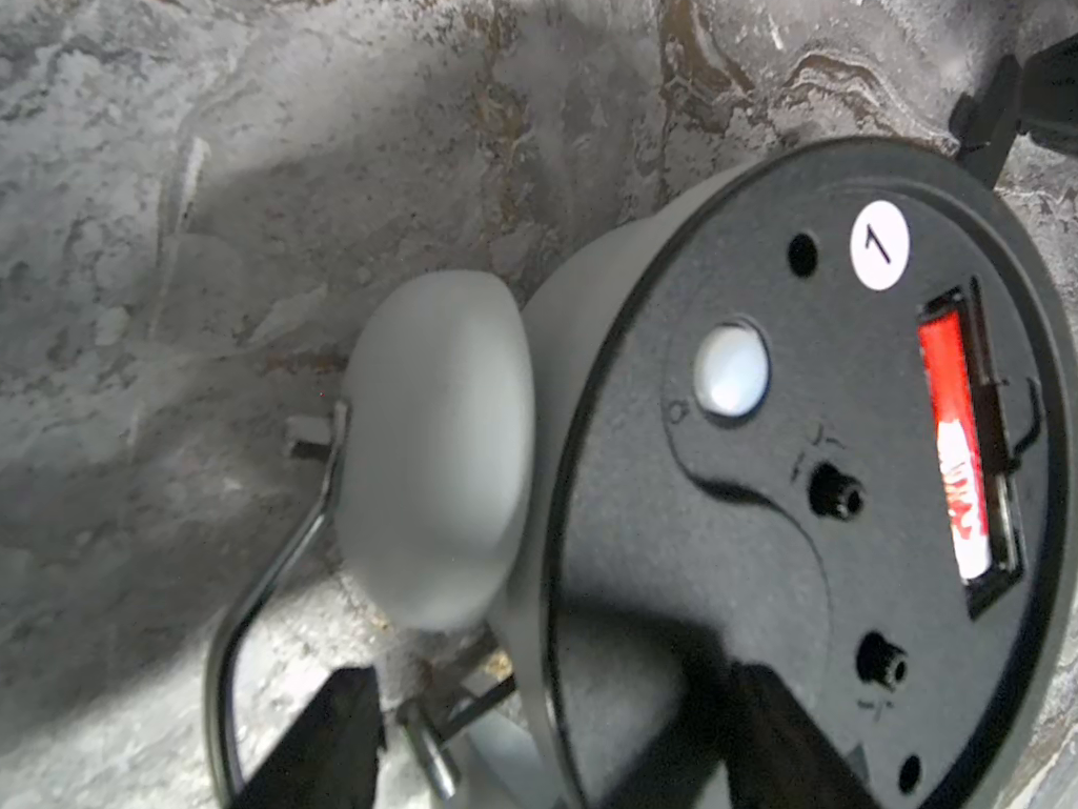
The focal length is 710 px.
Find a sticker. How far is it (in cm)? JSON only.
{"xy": [881, 245], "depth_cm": 10.7}
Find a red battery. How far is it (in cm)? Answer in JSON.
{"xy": [960, 450], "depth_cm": 11.7}
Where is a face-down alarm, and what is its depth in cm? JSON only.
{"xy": [760, 482], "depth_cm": 9.7}
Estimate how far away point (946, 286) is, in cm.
11.4
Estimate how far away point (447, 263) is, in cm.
12.7
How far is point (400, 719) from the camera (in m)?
0.124
